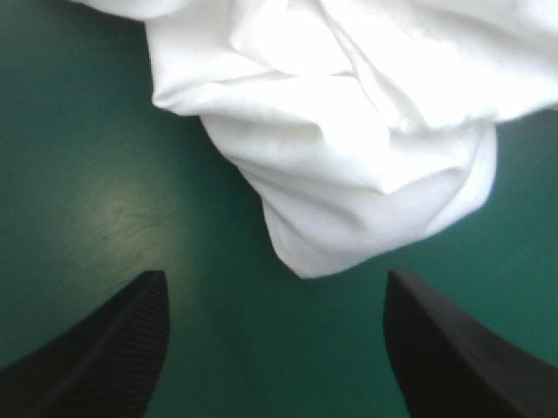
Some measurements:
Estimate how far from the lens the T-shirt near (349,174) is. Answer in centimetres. Approx. 11.9cm
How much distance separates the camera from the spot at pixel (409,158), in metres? Approx. 0.124m
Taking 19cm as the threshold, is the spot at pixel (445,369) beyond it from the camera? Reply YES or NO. NO
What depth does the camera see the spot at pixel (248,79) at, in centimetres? Approx. 12.5cm
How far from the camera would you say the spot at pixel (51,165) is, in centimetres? Approx. 15.9cm
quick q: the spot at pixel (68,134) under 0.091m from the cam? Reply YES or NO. NO
